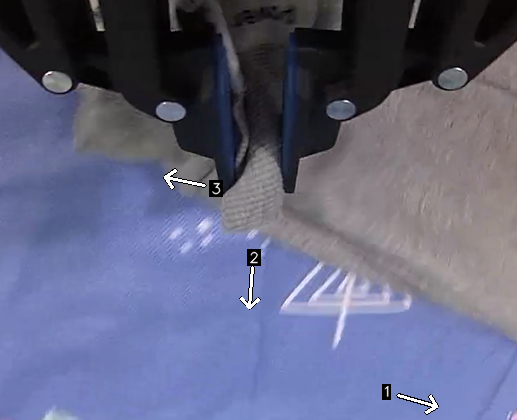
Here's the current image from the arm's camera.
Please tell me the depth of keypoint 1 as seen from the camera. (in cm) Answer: 28.0 centimetres
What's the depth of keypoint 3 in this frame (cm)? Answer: 18.1 centimetres
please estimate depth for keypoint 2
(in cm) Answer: 21.7 centimetres
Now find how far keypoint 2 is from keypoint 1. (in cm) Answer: 21.7 centimetres
